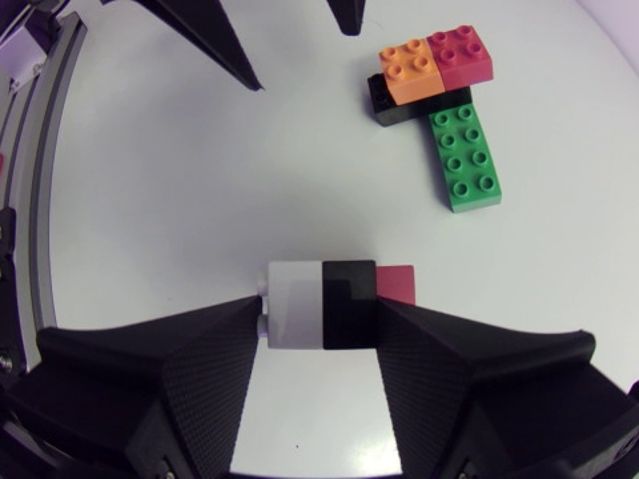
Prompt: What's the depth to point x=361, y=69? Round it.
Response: 20 cm

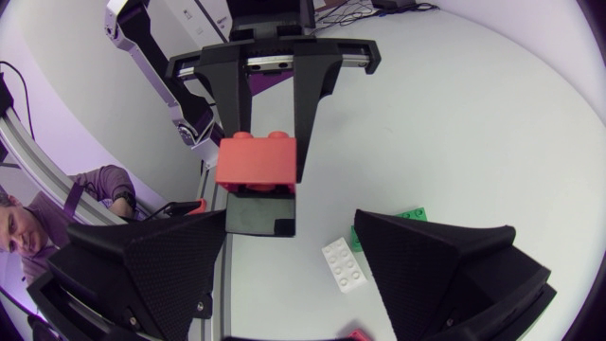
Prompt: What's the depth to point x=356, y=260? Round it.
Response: 24 cm

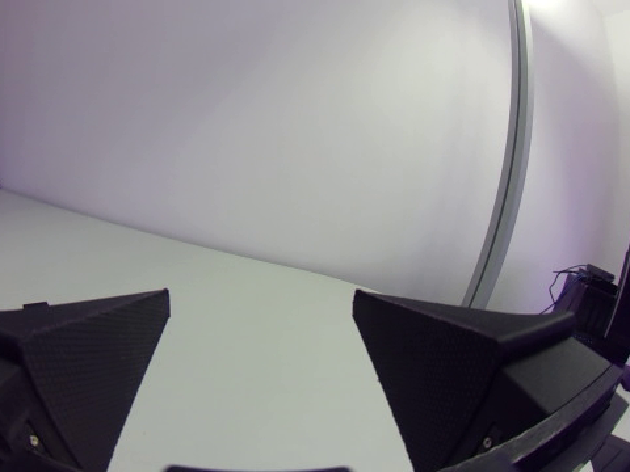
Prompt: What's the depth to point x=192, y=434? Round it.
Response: 22 cm

